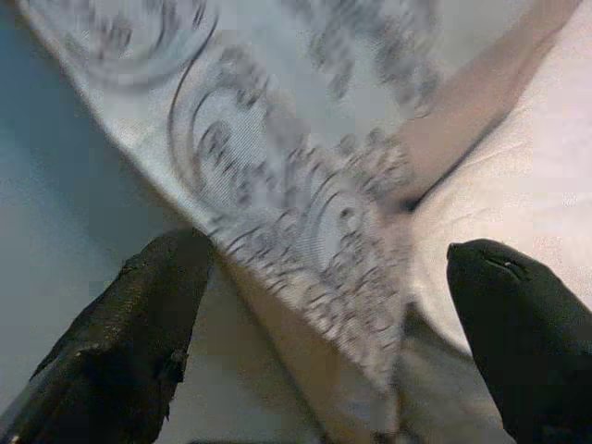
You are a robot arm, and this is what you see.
[INFO] which farther point 428,355 or point 518,383: Point 428,355
[INFO] camera depth of point 530,259: 8 centimetres
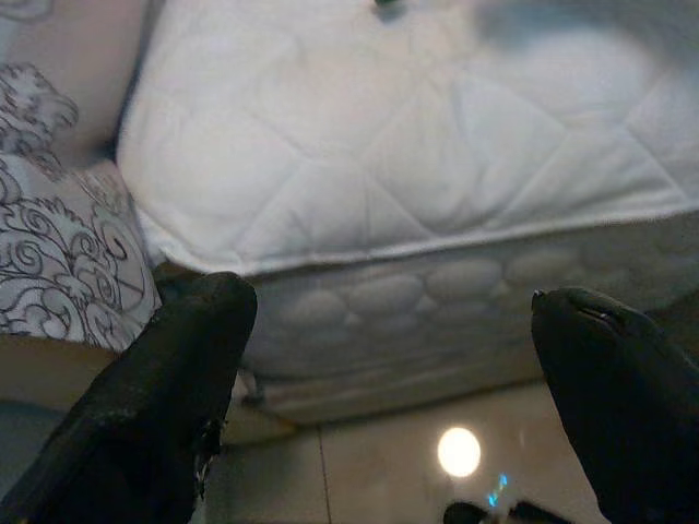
[INFO] camera depth of point 649,146: 30 centimetres
